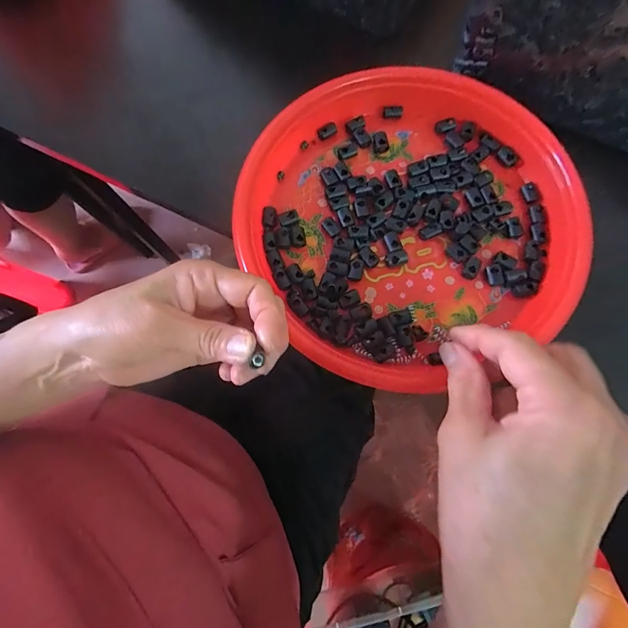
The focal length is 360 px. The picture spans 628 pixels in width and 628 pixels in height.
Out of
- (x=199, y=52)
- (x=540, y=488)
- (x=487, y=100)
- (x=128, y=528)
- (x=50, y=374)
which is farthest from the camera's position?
(x=199, y=52)

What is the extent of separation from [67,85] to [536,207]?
0.628m

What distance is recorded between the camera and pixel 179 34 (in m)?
0.470

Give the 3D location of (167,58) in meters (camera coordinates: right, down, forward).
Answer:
(-0.205, -0.358, 0.506)

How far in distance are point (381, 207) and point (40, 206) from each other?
0.760 meters

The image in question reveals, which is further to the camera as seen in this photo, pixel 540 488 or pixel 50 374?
pixel 50 374

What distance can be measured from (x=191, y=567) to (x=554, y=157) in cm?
39.8

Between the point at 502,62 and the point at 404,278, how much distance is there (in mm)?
177

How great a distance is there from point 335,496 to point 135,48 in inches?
24.49

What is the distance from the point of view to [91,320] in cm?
19.2

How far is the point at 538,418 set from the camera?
141 mm

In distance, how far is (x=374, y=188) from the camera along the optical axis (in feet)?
0.882

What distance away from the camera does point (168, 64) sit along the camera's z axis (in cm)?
51.4

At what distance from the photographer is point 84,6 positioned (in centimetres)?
42.4

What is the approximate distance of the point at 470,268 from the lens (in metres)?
0.258

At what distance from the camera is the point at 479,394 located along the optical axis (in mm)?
177

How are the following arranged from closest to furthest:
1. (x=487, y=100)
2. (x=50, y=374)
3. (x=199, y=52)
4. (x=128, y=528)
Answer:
1. (x=50, y=374)
2. (x=128, y=528)
3. (x=487, y=100)
4. (x=199, y=52)

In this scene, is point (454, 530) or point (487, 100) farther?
point (487, 100)

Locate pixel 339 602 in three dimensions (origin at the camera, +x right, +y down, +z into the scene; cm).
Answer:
(4.0, 44.6, 55.7)

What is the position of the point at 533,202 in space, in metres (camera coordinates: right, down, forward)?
(0.167, -0.085, 0.275)

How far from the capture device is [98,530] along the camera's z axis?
0.230 m

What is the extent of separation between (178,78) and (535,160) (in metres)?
0.512

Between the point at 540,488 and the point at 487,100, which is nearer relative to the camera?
the point at 540,488
